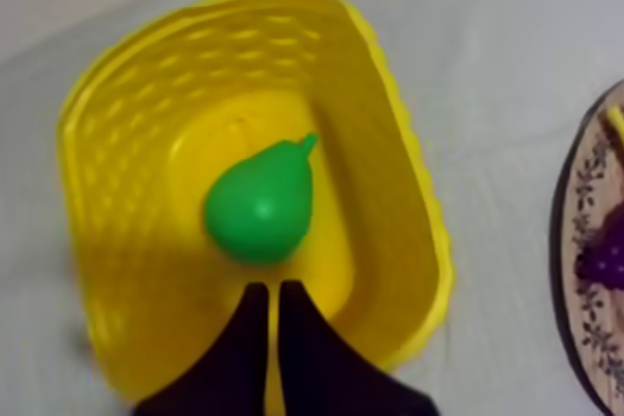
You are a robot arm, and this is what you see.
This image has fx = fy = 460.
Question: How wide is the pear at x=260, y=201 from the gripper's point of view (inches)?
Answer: 3 inches

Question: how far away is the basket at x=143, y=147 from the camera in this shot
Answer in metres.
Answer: 0.33 metres

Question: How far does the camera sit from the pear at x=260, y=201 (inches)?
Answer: 11 inches

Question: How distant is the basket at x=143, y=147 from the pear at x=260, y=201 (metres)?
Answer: 0.11 metres

